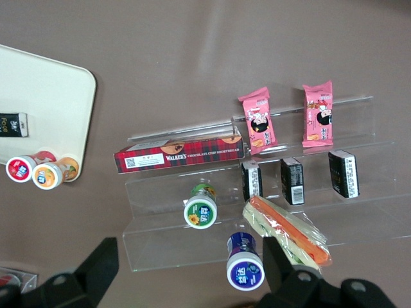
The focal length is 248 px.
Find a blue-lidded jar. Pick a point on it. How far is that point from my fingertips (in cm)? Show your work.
Where the fingertips would meet: pixel (192, 239), depth ≈ 15.5 cm
Blue-lidded jar: pixel (244, 269), depth ≈ 35.4 cm
Forward = object depth - fingertip depth = 35.4 - 15.5 = 19.9 cm
Right of the fingertips ≈ 6.2 cm
Down from the fingertips ≈ 11.3 cm
Straight-line distance = √(forward² + right² + down²) = √(19.9² + 6.2² + 11.3²) = 23.7 cm
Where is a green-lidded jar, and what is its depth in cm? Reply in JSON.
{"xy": [201, 210], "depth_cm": 40.7}
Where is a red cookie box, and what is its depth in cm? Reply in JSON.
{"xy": [180, 158], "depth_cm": 45.3}
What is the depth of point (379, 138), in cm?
53.7
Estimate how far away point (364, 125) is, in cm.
53.3
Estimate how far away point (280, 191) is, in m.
0.568
